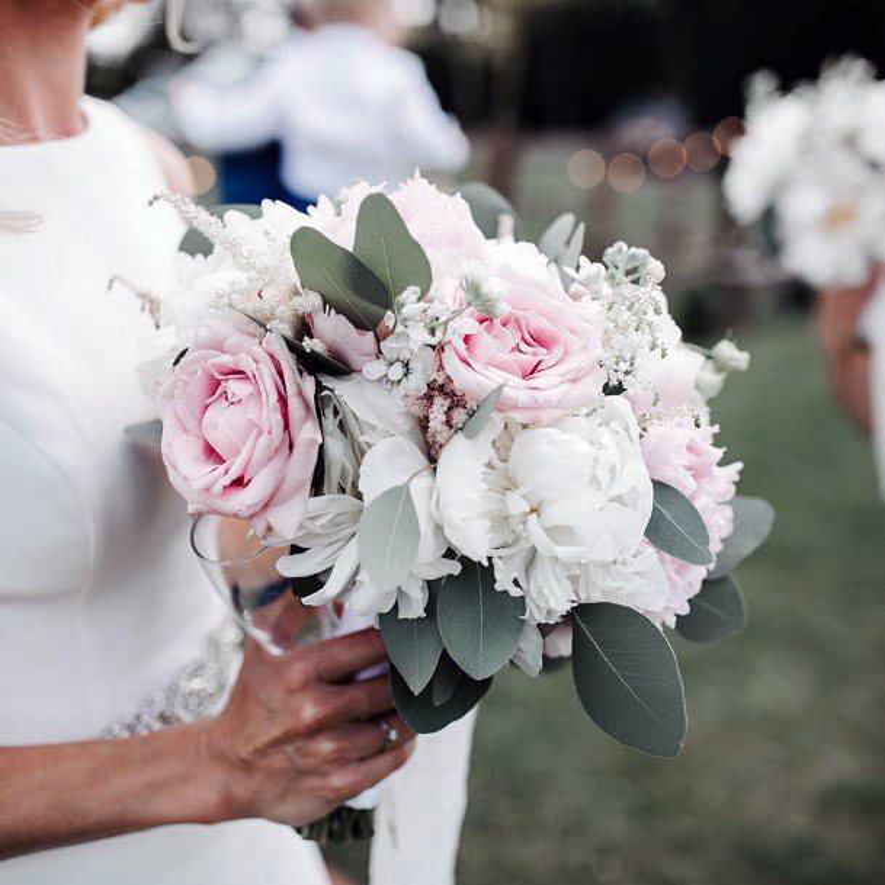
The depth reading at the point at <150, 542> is 79.0 cm.
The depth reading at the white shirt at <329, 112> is 215.9 cm.
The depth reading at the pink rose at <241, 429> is 62.1 cm.
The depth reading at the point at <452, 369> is 61.5 cm.
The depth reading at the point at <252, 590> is 77.1 cm.
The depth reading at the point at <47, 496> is 71.6 cm.
